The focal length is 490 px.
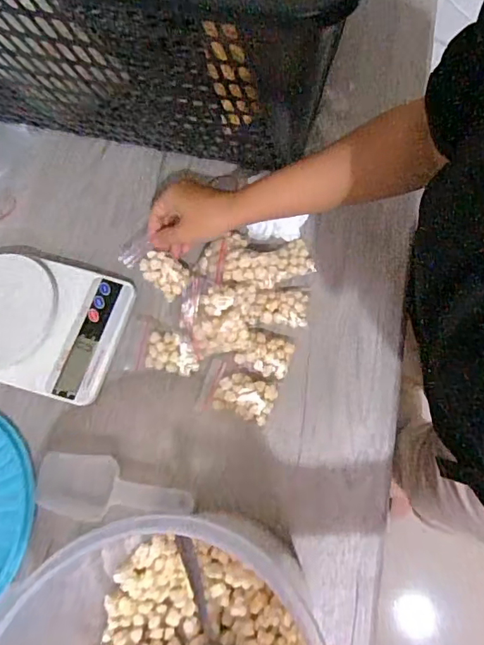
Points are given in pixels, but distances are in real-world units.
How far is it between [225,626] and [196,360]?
0.731 feet

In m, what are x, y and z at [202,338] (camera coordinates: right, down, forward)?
(-0.037, 0.012, 0.499)

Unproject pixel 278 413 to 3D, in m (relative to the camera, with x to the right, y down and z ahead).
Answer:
(0.039, 0.087, 0.519)

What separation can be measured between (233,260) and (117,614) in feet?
1.044

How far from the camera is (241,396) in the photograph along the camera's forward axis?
1.637 feet

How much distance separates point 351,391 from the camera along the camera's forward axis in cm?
51.6

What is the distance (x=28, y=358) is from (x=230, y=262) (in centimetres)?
22.1

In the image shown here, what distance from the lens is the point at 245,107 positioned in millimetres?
507

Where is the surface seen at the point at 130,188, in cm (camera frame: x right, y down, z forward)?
(-13.3, -16.3, 59.3)

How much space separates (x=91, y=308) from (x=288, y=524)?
288 mm

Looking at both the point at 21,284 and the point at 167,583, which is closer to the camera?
the point at 167,583

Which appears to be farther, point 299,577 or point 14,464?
point 14,464

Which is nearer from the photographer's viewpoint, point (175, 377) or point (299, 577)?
point (299, 577)

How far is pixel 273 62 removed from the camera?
460 mm

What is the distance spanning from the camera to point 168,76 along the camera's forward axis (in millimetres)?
516

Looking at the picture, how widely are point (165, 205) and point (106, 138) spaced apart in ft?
0.565

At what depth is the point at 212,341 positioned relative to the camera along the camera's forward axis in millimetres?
500

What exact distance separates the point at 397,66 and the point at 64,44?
1.417 feet

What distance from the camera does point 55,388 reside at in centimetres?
53.4

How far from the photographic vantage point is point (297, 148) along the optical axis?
0.546m

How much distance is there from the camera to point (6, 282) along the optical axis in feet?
1.767
